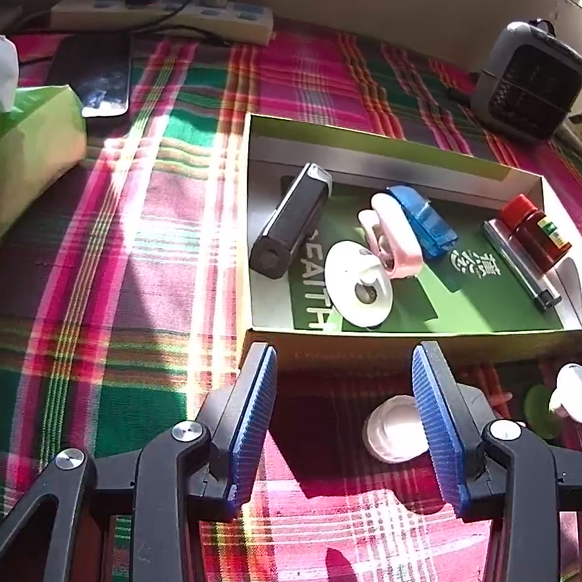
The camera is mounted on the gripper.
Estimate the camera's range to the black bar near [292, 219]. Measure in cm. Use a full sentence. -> The black bar near [292, 219] lies at roughly 19.3 centimeters from the camera.
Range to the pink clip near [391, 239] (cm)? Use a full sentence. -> The pink clip near [391, 239] appears at a camera distance of 21.5 centimeters.
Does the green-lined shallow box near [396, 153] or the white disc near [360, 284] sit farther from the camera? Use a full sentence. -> For the green-lined shallow box near [396, 153] versus the white disc near [360, 284], the deeper object is the green-lined shallow box.
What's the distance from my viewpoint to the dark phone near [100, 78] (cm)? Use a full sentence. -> Along the camera's viewing axis, the dark phone near [100, 78] is 25.6 centimeters out.
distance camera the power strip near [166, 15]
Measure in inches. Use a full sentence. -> The power strip near [166, 15] is at a depth of 13.5 inches.
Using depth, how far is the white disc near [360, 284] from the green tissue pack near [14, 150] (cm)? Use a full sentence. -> A straight line from the white disc near [360, 284] to the green tissue pack near [14, 150] would be 18.5 centimeters long.
